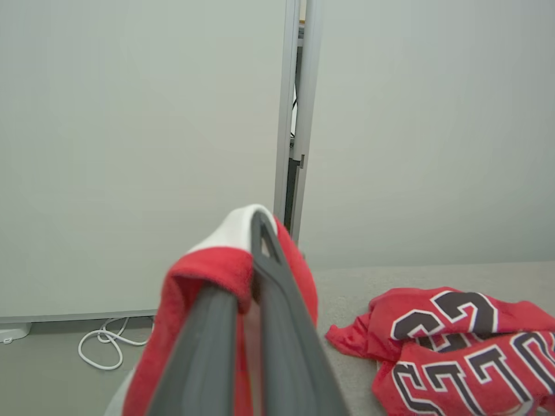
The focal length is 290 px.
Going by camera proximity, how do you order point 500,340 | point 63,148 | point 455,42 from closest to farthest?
point 500,340 → point 63,148 → point 455,42

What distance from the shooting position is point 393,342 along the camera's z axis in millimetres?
268

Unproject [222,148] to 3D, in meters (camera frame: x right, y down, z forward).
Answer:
(-0.126, -0.135, 0.636)

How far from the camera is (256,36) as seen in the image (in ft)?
1.88

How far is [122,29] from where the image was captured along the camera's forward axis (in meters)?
0.51

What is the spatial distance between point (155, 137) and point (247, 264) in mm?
606

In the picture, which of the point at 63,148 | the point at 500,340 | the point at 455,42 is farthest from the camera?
the point at 455,42

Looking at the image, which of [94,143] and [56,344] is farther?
[56,344]

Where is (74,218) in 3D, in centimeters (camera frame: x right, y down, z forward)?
(-47.4, 2.5, 61.2)

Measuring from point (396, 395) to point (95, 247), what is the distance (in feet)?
2.24

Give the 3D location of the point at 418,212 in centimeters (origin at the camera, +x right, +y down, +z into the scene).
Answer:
(38.4, 1.4, 81.2)

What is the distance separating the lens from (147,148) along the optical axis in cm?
59.7

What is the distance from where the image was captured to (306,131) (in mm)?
666

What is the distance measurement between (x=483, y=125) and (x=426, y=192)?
0.21 m

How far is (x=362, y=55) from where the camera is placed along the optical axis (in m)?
0.63

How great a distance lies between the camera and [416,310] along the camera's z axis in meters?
0.27

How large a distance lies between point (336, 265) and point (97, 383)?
2.190 ft

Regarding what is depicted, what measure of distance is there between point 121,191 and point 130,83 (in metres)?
0.24

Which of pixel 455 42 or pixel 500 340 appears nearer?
pixel 500 340

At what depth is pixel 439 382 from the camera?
0.727ft

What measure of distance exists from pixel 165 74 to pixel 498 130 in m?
0.83

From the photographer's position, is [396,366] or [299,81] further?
[299,81]

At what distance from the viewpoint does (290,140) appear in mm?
687
